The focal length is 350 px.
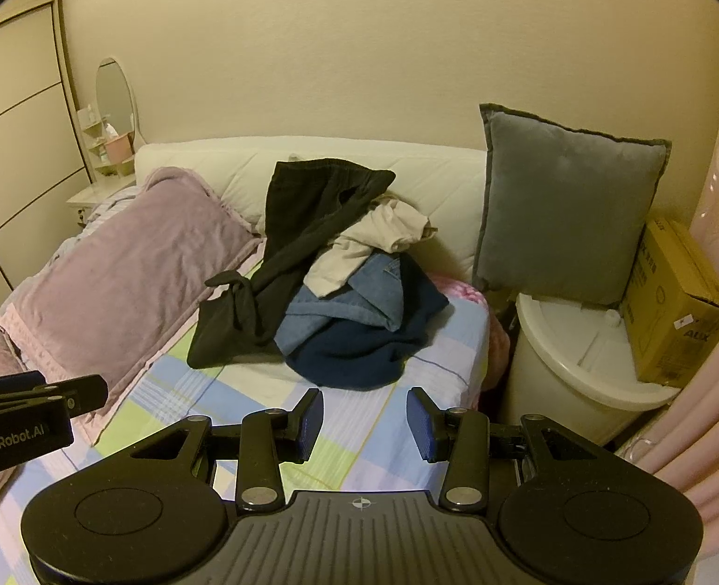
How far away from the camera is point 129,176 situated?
144.6 centimetres

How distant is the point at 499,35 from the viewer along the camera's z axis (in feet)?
1.89

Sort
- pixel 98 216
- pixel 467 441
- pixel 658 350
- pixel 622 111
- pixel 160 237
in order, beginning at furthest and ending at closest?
pixel 98 216 > pixel 160 237 > pixel 622 111 > pixel 658 350 > pixel 467 441

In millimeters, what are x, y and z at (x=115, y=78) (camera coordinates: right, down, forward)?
(-1171, -1050, 1135)

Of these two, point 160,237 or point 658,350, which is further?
point 160,237

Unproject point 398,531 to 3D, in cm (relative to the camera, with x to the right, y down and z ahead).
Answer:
(0.6, 3.9, 4.7)

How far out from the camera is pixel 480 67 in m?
0.65

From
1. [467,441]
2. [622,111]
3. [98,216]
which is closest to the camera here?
[467,441]

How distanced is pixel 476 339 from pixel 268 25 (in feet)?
3.24

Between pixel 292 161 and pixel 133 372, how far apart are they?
2.062 ft

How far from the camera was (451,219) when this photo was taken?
718 mm

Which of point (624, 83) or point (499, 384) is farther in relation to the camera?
point (499, 384)

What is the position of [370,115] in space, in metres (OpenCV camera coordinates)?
(0.026, -0.463, 0.832)

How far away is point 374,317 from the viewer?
0.60 meters

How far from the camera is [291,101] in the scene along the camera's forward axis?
892 millimetres

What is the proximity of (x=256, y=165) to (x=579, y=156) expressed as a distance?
793 mm

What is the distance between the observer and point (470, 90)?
2.264 ft

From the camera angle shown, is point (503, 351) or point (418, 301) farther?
point (503, 351)

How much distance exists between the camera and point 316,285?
0.65 meters

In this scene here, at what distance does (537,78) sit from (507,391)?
791 millimetres

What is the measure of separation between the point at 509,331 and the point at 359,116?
68.2 centimetres

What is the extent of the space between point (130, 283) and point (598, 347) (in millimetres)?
1048

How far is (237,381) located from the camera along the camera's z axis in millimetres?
633
